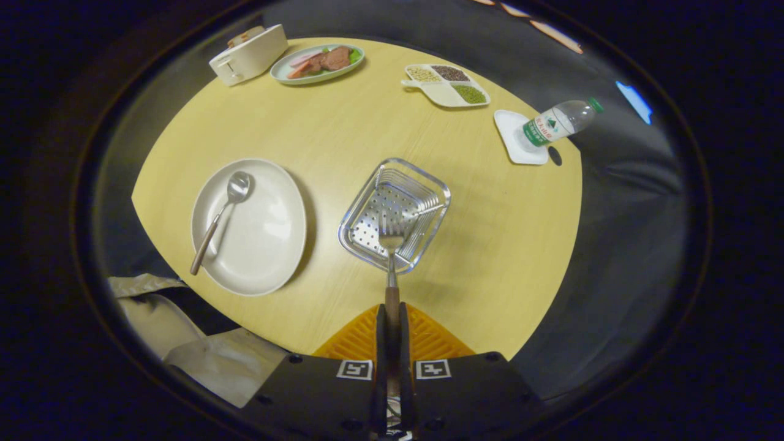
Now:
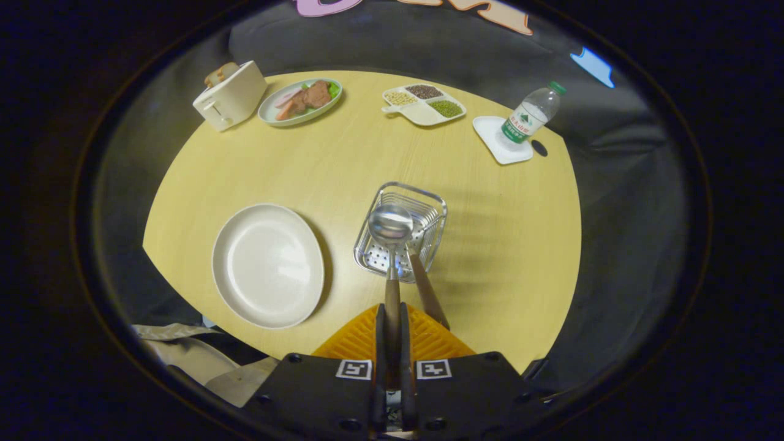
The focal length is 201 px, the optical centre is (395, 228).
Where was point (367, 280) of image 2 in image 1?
[349, 256]
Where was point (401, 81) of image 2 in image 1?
[429, 59]
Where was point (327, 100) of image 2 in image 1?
[345, 64]
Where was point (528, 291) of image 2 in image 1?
[508, 294]
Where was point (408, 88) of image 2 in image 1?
[434, 67]
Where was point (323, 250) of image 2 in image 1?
[308, 214]
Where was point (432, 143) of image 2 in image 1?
[447, 124]
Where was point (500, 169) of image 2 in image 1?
[511, 167]
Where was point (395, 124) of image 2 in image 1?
[412, 98]
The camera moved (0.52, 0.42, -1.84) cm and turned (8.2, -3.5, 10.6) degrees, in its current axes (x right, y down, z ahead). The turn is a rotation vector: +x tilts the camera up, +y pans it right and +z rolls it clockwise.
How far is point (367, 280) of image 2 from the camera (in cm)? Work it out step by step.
In image 1: (349, 256)
Lens distortion: too large to triangulate
Depth ≈ 27.5 cm
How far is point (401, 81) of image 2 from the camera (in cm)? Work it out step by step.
In image 1: (429, 59)
Lens distortion: too large to triangulate
Depth ≈ 39.1 cm
